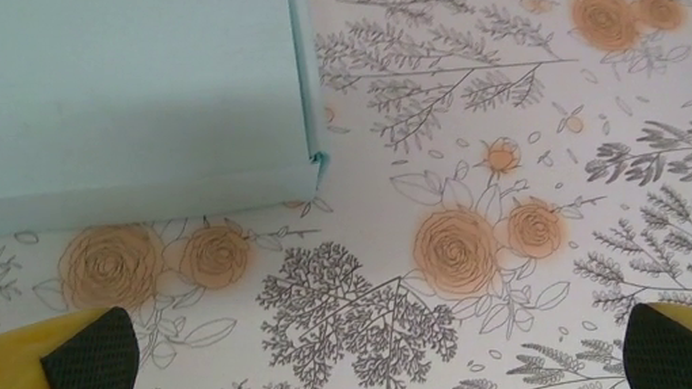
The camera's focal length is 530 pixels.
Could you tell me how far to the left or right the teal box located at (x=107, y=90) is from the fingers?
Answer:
To be in line with the teal box located at (x=107, y=90), the fingertips should slide 4.0 inches left.
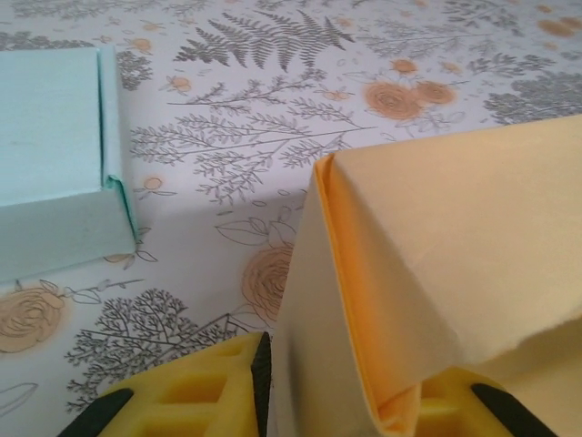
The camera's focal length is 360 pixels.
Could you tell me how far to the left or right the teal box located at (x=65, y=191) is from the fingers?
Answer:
To be in line with the teal box located at (x=65, y=191), the fingertips should slide 3.3 inches left.
